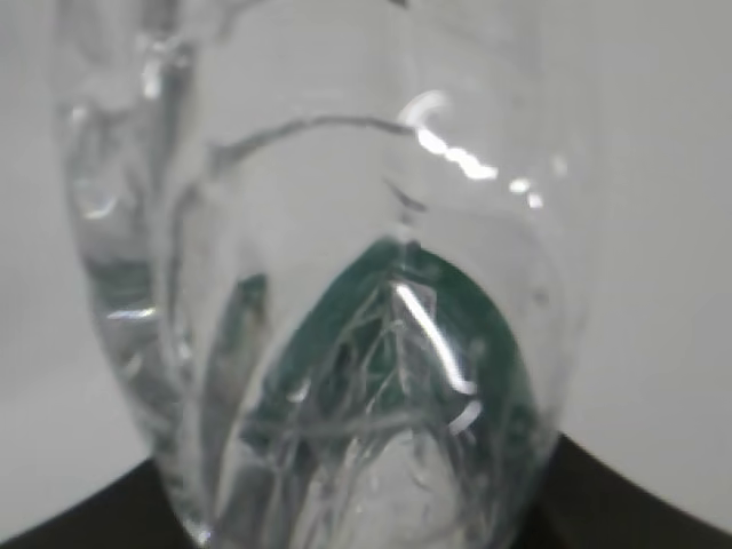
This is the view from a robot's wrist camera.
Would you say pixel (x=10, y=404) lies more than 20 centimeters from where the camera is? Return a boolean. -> true
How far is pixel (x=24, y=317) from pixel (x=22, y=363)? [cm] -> 2.0 centimeters
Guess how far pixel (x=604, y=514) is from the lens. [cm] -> 6.4 centimeters
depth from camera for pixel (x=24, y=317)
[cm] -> 24.7 centimeters
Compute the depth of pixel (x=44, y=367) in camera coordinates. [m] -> 0.260 meters
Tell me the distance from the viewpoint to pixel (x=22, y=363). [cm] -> 24.8 centimeters
